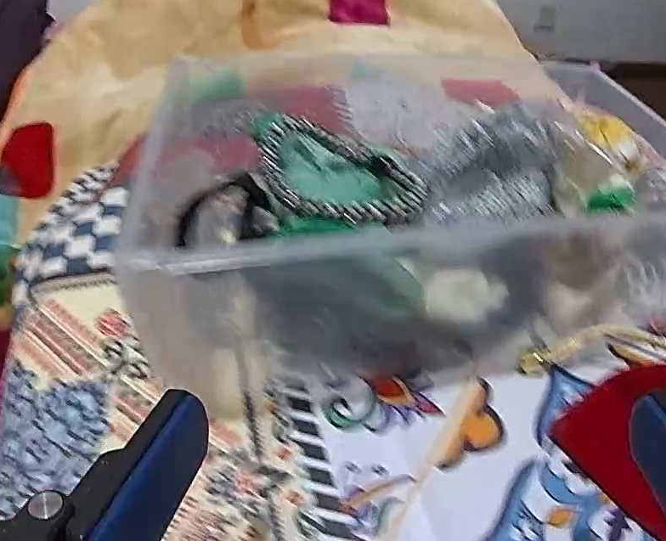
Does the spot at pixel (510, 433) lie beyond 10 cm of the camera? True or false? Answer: true
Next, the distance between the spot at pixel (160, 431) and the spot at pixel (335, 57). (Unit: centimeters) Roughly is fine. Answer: Straight line: 23 cm.
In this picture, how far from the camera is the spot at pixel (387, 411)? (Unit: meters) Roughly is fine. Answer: Roughly 0.19 m.
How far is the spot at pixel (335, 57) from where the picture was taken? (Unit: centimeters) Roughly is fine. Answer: That's 26 cm.
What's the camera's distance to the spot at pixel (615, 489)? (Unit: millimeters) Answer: The camera is 160 mm from the spot at pixel (615, 489).
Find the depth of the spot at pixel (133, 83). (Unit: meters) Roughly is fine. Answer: I'd estimate 0.58 m.
